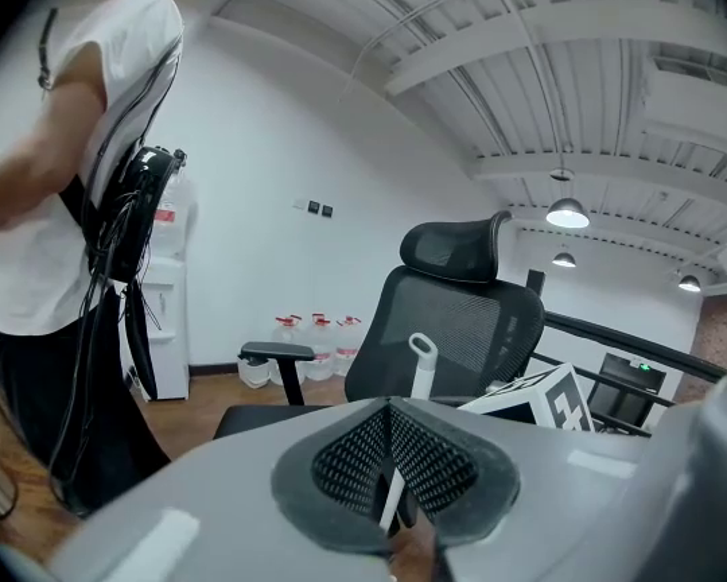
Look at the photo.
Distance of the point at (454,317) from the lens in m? 0.38 metres.
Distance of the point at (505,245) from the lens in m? 3.87 metres.
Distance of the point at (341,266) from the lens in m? 1.71 metres.
